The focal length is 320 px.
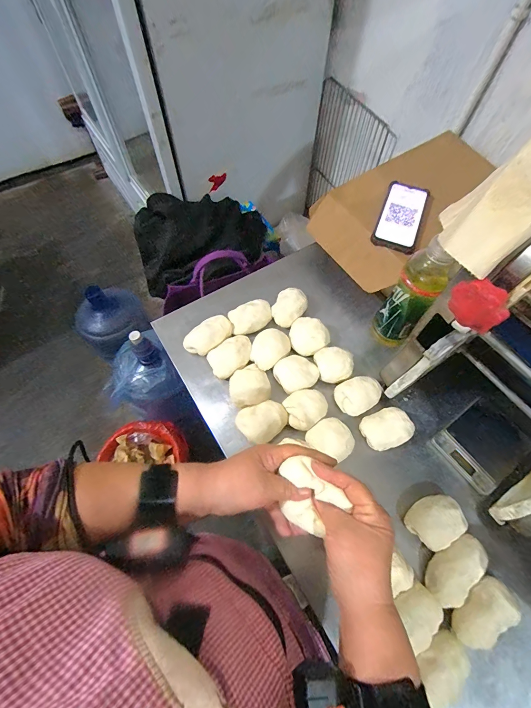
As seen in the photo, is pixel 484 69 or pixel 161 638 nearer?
pixel 161 638

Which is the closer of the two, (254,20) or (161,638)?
(161,638)

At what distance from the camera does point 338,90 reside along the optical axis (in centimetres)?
99.7

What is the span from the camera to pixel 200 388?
56.6cm

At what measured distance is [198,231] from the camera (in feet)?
3.143

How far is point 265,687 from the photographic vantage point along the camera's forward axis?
26.7 centimetres

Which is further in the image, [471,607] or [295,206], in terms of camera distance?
[295,206]

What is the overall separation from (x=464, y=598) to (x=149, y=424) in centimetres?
92.4

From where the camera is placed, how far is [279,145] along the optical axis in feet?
3.614

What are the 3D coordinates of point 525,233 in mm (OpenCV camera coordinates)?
(191, -88, 238)

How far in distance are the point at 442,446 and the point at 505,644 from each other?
0.251 metres

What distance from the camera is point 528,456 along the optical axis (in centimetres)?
48.5

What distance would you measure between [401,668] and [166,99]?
1123 mm

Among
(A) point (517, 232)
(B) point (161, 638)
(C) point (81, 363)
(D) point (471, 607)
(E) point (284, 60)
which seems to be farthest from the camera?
(C) point (81, 363)

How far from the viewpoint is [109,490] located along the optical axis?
311 mm

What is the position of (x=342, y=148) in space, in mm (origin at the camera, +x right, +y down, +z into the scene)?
(255, -679, 1069)

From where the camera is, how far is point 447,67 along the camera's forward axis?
730 mm

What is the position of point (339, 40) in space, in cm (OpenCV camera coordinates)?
(20.7, -88.4, 91.2)

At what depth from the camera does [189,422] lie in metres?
1.145

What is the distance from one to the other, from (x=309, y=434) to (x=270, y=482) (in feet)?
0.591

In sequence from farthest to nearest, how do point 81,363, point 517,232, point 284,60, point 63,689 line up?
point 81,363, point 284,60, point 517,232, point 63,689

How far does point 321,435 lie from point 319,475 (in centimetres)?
16.1

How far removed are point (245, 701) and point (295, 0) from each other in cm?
125.8
